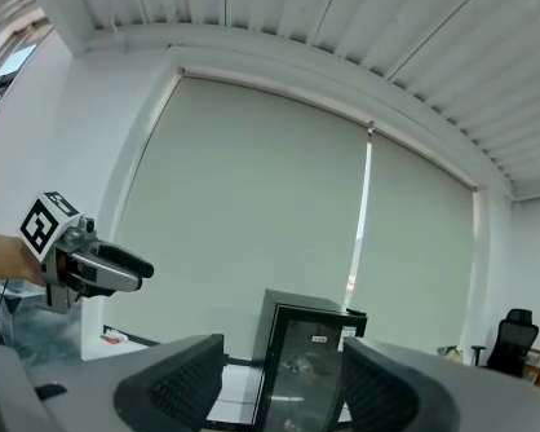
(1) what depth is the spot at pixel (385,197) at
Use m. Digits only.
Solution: 1.52
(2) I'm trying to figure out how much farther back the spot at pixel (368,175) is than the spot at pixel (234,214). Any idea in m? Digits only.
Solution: 0.22
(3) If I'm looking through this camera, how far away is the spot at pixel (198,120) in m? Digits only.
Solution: 1.41
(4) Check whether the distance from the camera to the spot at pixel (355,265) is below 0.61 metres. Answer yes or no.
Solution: No
